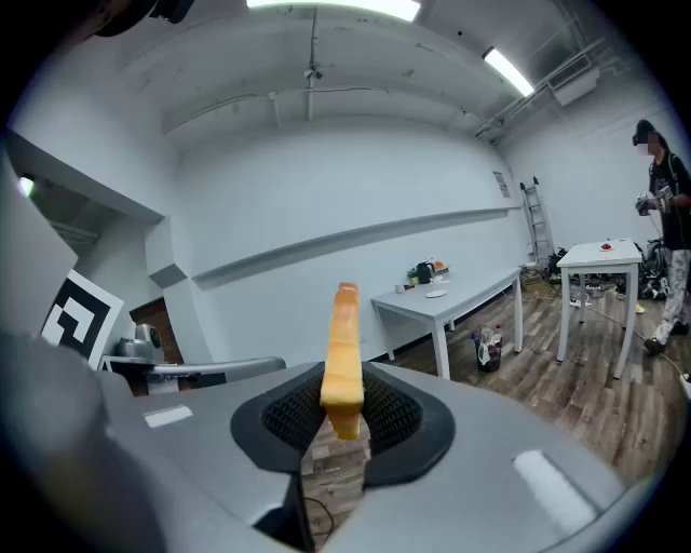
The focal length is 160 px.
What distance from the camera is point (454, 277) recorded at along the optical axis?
4.624 feet

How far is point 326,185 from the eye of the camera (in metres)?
1.523

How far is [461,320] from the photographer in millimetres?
1906

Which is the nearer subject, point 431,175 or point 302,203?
point 302,203

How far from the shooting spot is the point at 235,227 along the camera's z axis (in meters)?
1.366

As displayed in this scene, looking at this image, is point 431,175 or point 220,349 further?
point 431,175

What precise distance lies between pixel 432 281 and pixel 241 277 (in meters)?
1.888

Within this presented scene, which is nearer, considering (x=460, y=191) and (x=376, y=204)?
(x=376, y=204)

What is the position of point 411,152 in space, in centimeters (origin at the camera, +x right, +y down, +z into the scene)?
(84.4, -160.8, 172.2)

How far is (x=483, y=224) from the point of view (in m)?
2.047

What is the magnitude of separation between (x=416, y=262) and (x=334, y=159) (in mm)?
1479

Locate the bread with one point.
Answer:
(343, 355)

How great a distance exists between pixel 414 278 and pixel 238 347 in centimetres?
199.7

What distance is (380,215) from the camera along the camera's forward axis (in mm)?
1604

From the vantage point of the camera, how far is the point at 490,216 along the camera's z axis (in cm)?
209.7

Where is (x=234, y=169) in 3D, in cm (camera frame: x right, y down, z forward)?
(-120.0, -116.8, 136.2)

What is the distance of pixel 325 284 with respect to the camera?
161.0 centimetres

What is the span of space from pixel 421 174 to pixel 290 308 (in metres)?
2.175
